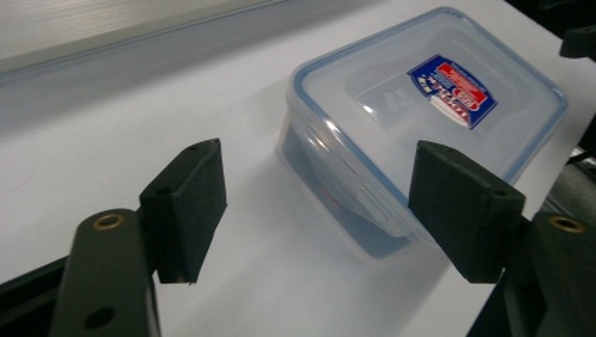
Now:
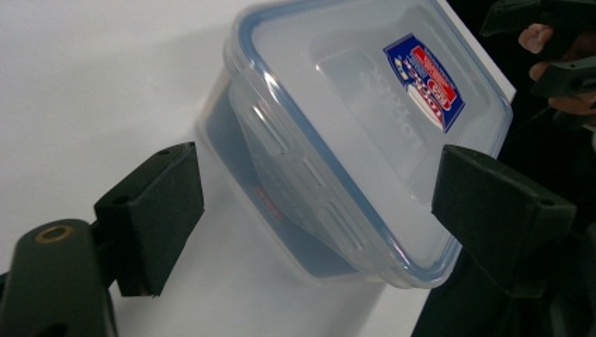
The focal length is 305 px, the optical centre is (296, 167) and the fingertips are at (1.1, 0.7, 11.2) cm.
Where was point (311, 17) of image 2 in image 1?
[346, 61]
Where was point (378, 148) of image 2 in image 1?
[404, 146]
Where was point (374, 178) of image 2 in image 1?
[400, 168]
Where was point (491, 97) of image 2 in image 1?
[537, 92]
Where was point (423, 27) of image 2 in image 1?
[452, 46]
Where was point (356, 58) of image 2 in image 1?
[381, 84]
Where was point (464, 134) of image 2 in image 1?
[495, 128]
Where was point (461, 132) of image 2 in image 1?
[492, 127]
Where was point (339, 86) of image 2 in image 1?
[367, 105]
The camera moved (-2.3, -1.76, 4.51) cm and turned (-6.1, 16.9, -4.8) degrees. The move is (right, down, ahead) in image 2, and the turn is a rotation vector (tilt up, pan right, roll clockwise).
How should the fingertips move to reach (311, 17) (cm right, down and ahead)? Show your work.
In image 1: (346, 61)
Lens distortion: small
Corrected for the turn = (346, 61) rotated by (6.1, -16.9, 4.8) degrees = (266, 25)
Shift in x = 266 - 311 = -45 px
Pixels from centre = 266 - 296 = -30 px
Depth = (focal length * move right - pixels from centre * move ahead) / shift = (305 * (-2.3) - (-30) * 4.51) / (-45) = (-701.5 - (-135.3)) / (-45) = -566.2 / (-45) = 12.6 cm
Right of the camera = (x - centre x) * depth / focal length = (311 - 296) * 12.6 / 305 = 0.6 cm
Down from the camera = (y - centre y) * depth / focal length = (17 - 167) * 12.6 / 305 = -6.2 cm
From the fingertips = (right, down, depth) - fingertips = (0.6, -6.2, 12.6) - (1.1, 0.7, 11.2) = (-0.5, -6.9, 1.4) cm
Would the fingertips close on that exact spot? no
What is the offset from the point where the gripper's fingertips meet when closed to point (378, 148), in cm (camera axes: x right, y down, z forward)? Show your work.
In image 1: (404, 146)
Lens distortion: small
Corrected for the turn = (404, 146) rotated by (6.1, -16.9, 4.8) degrees = (313, 120)
Shift in x = 313 - 378 = -65 px
Pixels from centre = 313 - 296 = 17 px
Depth = (focal length * move right - pixels from centre * move ahead) / shift = (305 * (-2.3) - 17 * 4.51) / (-65) = (-701.5 - 76.67) / (-65) = -778.17 / (-65) = 12.0 cm
Right of the camera = (x - centre x) * depth / focal length = (378 - 296) * 12.0 / 305 = 3.2 cm
Down from the camera = (y - centre y) * depth / focal length = (148 - 167) * 12.0 / 305 = -0.7 cm
From the fingertips = (right, down, depth) - fingertips = (3.2, -0.7, 12.0) - (1.1, 0.7, 11.2) = (2.1, -1.4, 0.8) cm
Would the fingertips close on that exact spot? maybe
